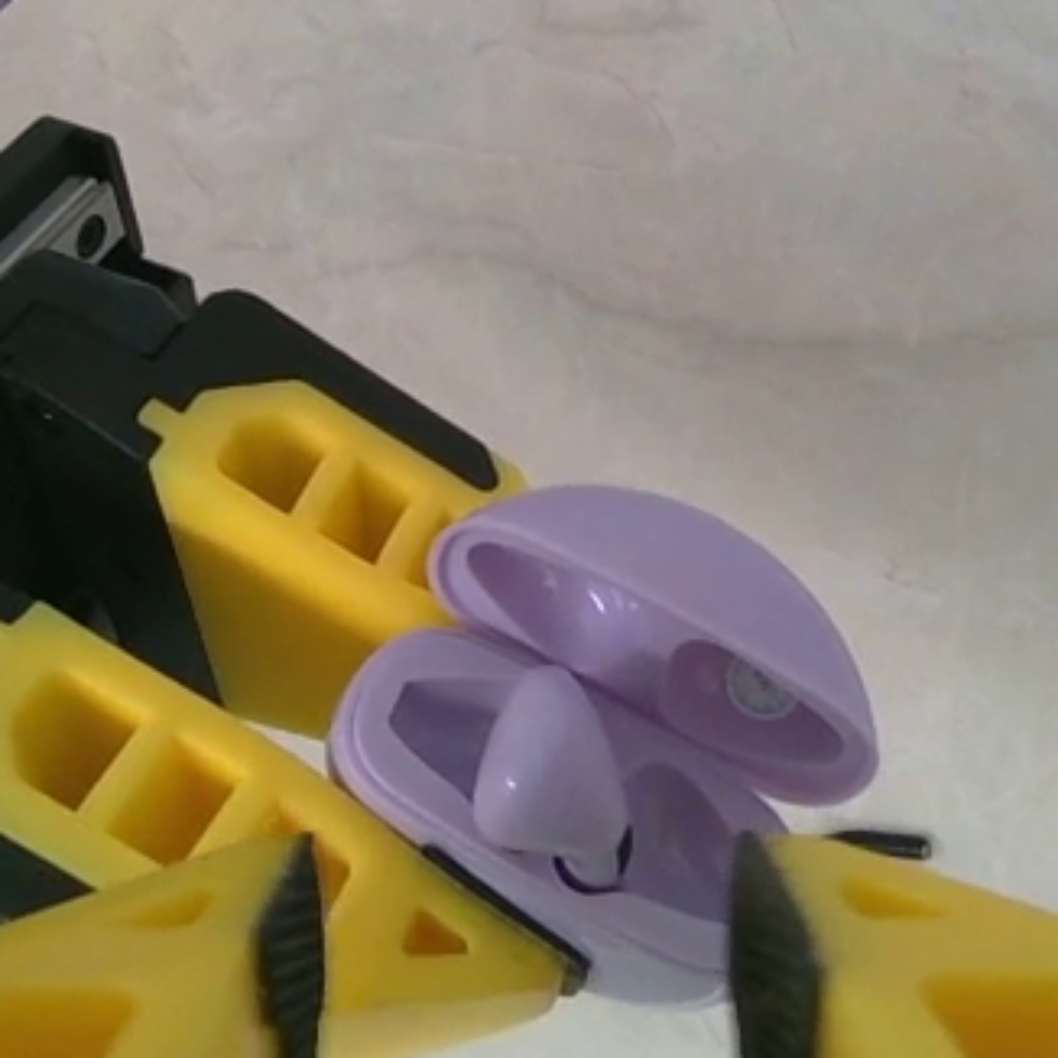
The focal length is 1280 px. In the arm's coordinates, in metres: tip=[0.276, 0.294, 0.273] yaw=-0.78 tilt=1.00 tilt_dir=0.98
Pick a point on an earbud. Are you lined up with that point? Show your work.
Earbud: pixel (553, 770)
Spot straight below the gripper: (616, 950)
Gap right in the image: about -0.004 m
Gap up in the image: about 0.016 m
Image right, in the arm's axes = (cos(yaw), sin(yaw)) = (cos(-0.78), sin(-0.78)) = (0.711, -0.703)
Image up, in the arm's axes = (-sin(yaw), cos(yaw)) = (0.703, 0.711)
Move = gap right * image right + gap up * image up = -0.004 * (0.711, -0.703) + 0.016 * (0.703, 0.711) = (0.008, 0.014) m
Goal = tip + move = (0.276, 0.294) + (0.008, 0.014) = (0.284, 0.308) m
Length of the move = sqrt(0.008^2 + 0.014^2) = 0.016 m
Lined up (within 0.02 m)? 0.016 < 0.02, so yes
